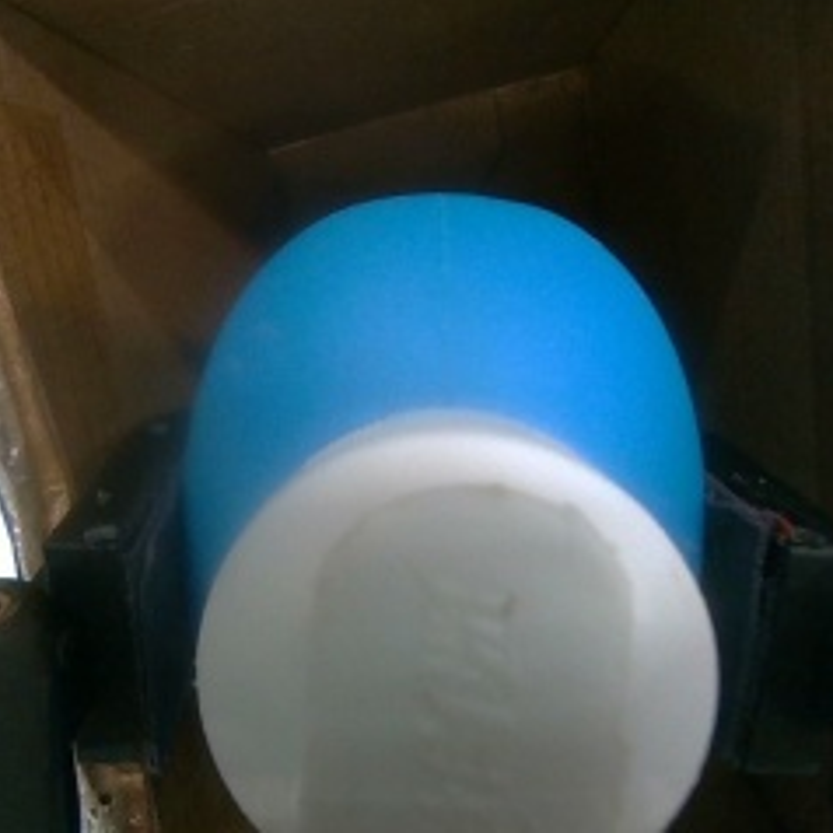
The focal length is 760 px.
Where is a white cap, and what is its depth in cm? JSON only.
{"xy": [460, 684], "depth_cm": 6.0}
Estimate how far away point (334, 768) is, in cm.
6.2
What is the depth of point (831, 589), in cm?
7.0
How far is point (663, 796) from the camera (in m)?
0.061
